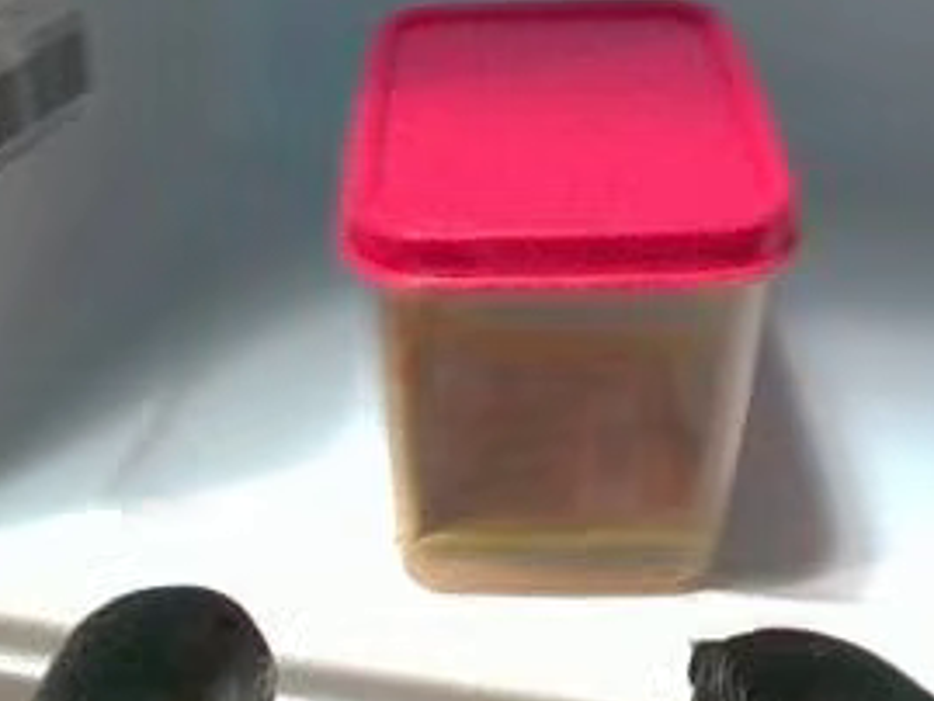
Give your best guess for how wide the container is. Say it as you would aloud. Five centimetres.
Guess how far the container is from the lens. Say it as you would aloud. Eighteen centimetres.
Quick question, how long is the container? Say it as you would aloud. Ten centimetres.
